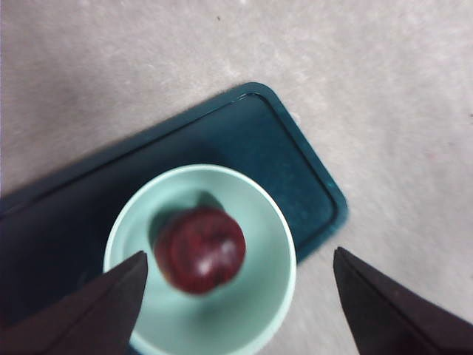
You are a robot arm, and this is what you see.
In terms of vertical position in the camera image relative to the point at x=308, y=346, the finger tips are further up.
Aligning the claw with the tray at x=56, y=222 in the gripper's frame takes 5.3 inches left and 1.7 inches down.
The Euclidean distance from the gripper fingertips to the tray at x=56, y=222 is 7.1 inches.
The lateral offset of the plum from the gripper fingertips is 1.1 inches left.
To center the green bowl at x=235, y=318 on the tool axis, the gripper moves 0.2 inches left and 4.0 inches down.
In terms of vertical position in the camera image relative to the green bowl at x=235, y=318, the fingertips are further up.
